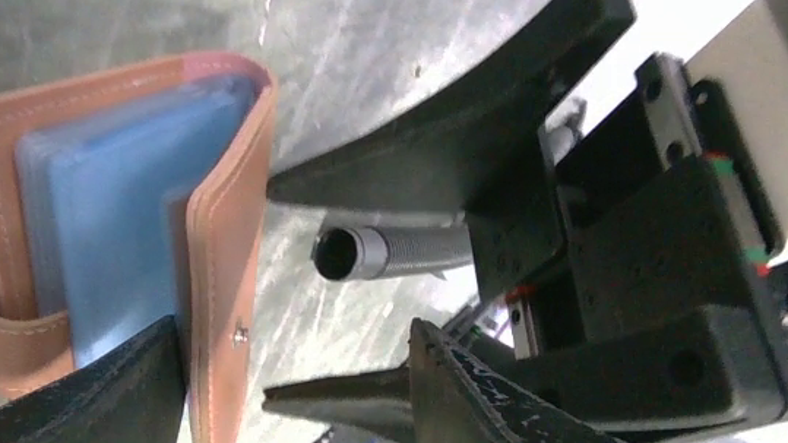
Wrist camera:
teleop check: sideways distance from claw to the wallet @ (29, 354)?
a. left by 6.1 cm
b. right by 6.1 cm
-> a
